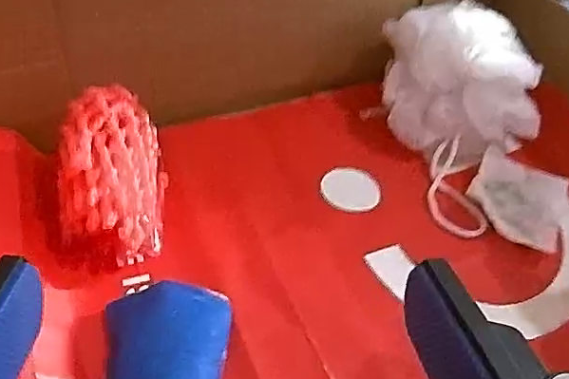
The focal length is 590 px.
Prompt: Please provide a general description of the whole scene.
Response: Several items rest on a red surface with white printed shapes, bordered by brown cardboard-like walls. A red netted object and a blue object are on the left, while a fluffy white item with a cord loop and a small white pouch are on the right. Parts of a dark gripper are visible at the lower edges.

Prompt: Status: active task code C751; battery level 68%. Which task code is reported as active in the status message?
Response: Task code C751.

Prompt: How far is the red netted sponge seen at (112, 185) from where the picture was taken?
Response: around 243 millimeters

Prompt: Grasp planning: width of the red netted sponge seen at (112, 185)?
Response: around 52 millimeters

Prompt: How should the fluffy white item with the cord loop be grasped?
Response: It should be gripped gently, as it appears soft and its loose folds or cord could snag.

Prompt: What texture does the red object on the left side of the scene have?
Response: It has a bumpy, net-like texture with an open mesh pattern.

